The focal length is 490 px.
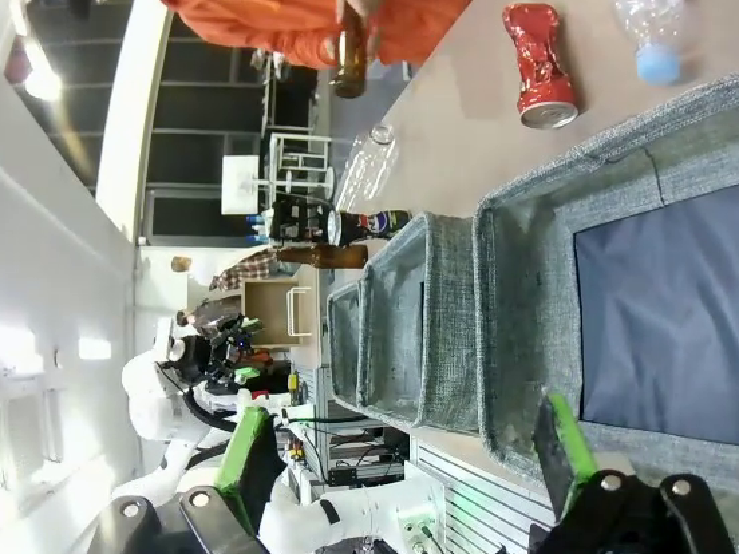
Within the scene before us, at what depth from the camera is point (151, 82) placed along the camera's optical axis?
16.487 feet

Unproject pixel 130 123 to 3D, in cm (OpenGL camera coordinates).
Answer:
(-273.5, 174.3, -489.8)

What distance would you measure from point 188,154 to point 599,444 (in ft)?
19.024

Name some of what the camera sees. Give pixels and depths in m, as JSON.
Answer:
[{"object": "crushed red can", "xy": [541, 64], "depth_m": 0.376}, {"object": "Can basket", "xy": [632, 153], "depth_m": 0.268}]

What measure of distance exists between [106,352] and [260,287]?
95.91 inches

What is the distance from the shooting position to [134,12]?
15.914 feet

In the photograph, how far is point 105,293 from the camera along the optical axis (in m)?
4.245

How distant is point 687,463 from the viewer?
25.7cm

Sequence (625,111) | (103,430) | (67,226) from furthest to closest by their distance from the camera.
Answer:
(103,430), (67,226), (625,111)

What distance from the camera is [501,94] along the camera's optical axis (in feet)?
1.667

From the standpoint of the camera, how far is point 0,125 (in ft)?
7.044

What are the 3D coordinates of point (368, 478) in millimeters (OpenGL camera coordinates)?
(-10, -986, -2242)

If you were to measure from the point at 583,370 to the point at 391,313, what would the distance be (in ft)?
1.272

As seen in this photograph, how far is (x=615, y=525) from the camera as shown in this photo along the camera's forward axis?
80 millimetres

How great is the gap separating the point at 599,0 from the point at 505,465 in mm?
397

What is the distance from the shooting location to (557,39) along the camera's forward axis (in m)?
0.400

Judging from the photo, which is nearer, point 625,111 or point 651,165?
point 651,165

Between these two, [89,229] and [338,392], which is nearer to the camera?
[338,392]
